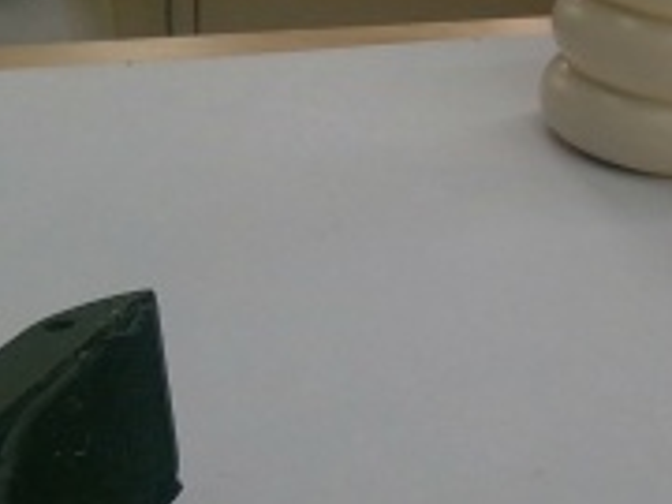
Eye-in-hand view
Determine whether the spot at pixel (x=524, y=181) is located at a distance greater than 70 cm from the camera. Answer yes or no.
no

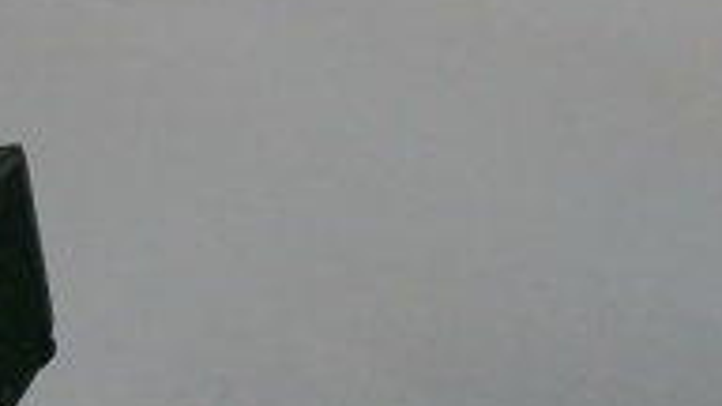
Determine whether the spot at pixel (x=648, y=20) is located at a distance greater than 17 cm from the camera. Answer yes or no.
yes

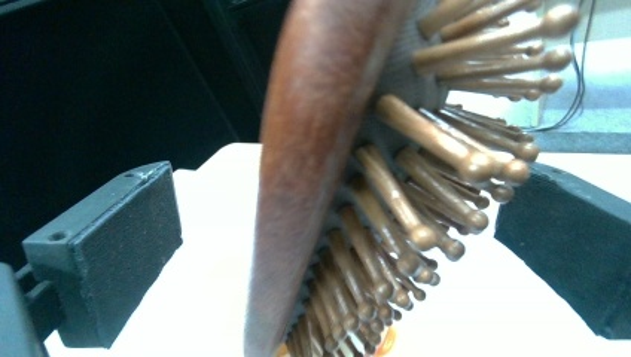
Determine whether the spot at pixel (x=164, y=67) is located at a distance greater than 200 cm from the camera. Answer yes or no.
no

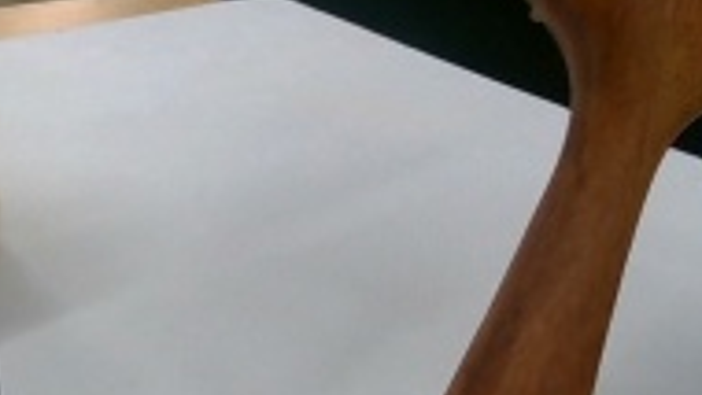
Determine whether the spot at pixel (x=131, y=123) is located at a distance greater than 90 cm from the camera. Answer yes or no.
no

